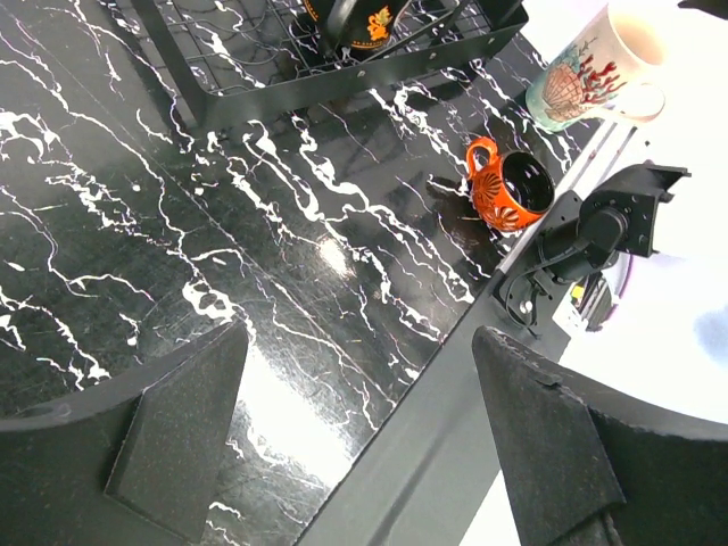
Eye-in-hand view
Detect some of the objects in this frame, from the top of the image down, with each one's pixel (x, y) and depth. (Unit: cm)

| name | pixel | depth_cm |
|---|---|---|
| white coral print mug | [619, 50] | 45.9 |
| black wire dish rack | [229, 64] | 42.8 |
| orange mug | [513, 190] | 50.3 |

